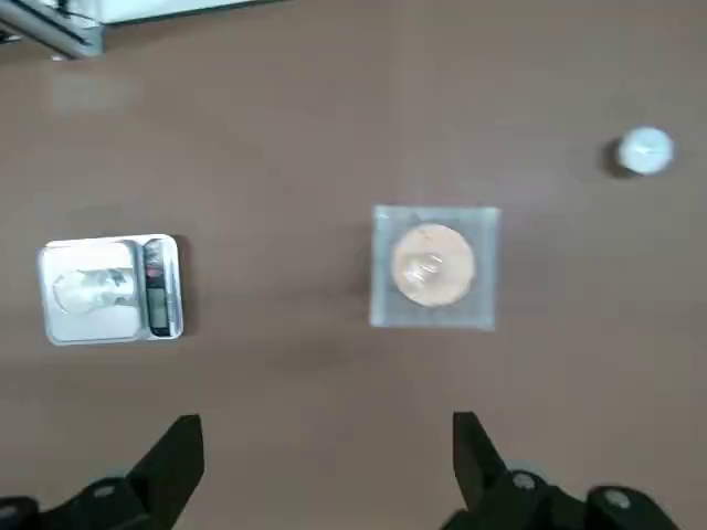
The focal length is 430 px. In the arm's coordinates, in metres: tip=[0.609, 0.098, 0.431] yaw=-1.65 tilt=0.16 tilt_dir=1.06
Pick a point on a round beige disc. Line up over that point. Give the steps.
Round beige disc: at (453, 245)
Spot straight below the gripper: (389, 304)
Gap right in the picture ≈ 0.065 m
Gap up in the picture ≈ 0.061 m
Picture right, in the arm's axes = (cos(yaw), sin(yaw)) = (cos(-1.65), sin(-1.65)) = (-0.079, -0.997)
Picture up, in the arm's axes = (-sin(yaw), cos(yaw)) = (0.997, -0.079)
Move = gap right · picture right + gap up · picture up = 0.065 · (-0.079, -0.997) + 0.061 · (0.997, -0.079) = (0.056, -0.070) m
New position = tip + move = (0.609, 0.098) + (0.056, -0.070) = (0.665, 0.028) m
Distance to move = √(0.056² + (-0.070)²) = 0.090 m
Lined up before moving (within 0.02 m)? 0.090 ≥ 0.02, so no
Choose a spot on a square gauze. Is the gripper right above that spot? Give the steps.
Square gauze: at (387, 266)
Spot straight below the gripper: (389, 304)
Gap right in the picture ≈ -0.002 m
Gap up in the picture ≈ 0.040 m
Picture right, in the arm's axes = (cos(yaw), sin(yaw)) = (cos(-1.65), sin(-1.65)) = (-0.079, -0.997)
Picture up, in the arm's axes = (-sin(yaw), cos(yaw)) = (0.997, -0.079)
Move = gap right · picture right + gap up · picture up = -0.002 · (-0.079, -0.997) + 0.040 · (0.997, -0.079) = (0.040, -0.001) m
New position = tip + move = (0.609, 0.098) + (0.040, -0.001) = (0.649, 0.097) m
Distance to move = √(0.040² + (-0.001)²) = 0.040 m
Lined up (within 0.02 m)? 0.040 ≥ 0.02, so no
